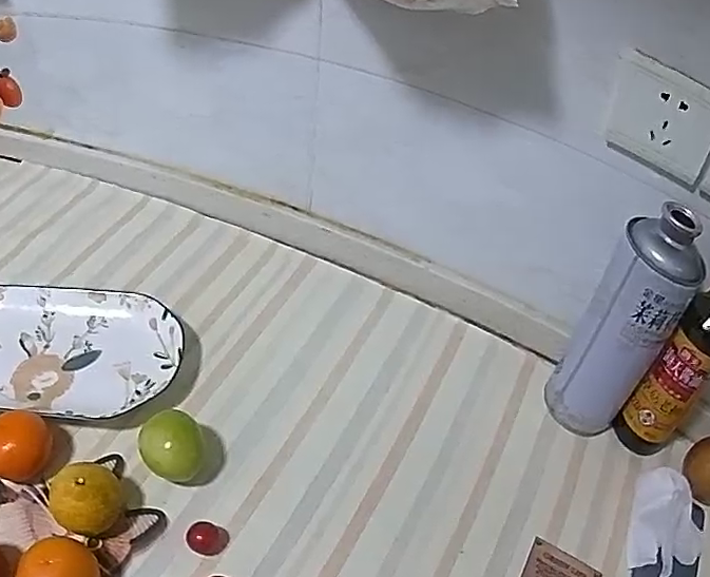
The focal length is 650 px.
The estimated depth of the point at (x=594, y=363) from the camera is 569 mm.
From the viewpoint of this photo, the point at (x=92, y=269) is 680 mm away.
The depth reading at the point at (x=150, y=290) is 668 mm.
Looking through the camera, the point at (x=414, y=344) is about 664 mm away.
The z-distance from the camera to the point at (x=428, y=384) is 630 mm.
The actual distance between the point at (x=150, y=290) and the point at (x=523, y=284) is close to 389 mm.
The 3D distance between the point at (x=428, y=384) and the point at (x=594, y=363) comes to 165 mm.
